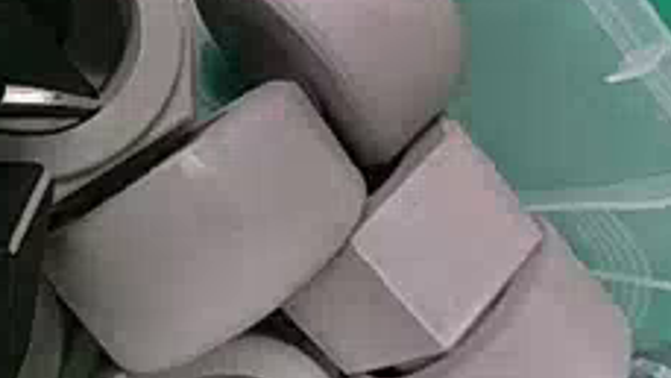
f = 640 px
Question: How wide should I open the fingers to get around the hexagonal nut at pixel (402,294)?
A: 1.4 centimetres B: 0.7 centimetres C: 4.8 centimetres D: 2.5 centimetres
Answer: C: 4.8 centimetres

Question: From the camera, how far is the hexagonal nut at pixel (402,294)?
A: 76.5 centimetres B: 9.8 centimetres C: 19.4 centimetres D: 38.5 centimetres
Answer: C: 19.4 centimetres

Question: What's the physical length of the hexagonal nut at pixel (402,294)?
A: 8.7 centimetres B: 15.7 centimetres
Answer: A: 8.7 centimetres

